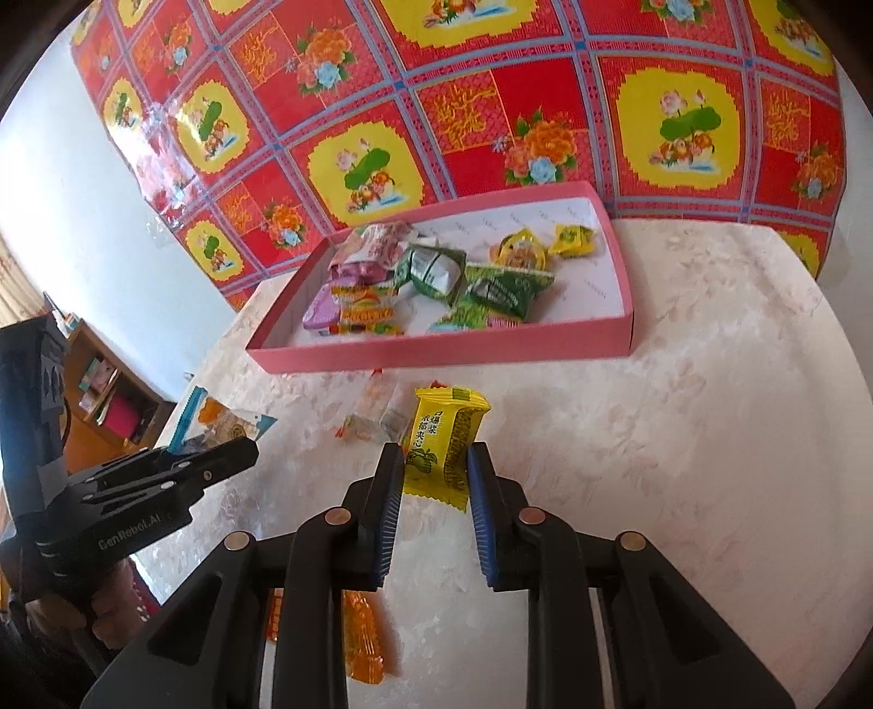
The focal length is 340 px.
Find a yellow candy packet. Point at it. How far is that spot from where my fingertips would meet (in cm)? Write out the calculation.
Where the fingertips would meet: at (440, 457), depth ≈ 12.9 cm
Yellow candy packet: at (443, 442), depth ≈ 11.5 cm
Ahead = object depth - fingertip depth = 11.5 - 12.9 = -1.4 cm
Right of the fingertips ≈ 0.1 cm
Down from the fingertips ≈ -1.0 cm
Straight-line distance = √(ahead² + right² + down²) = √((-1.4)² + 0.1² + (-1.0)²) = 1.7 cm
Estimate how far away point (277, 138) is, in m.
0.255
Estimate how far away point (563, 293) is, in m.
0.206
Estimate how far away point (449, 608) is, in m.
0.115
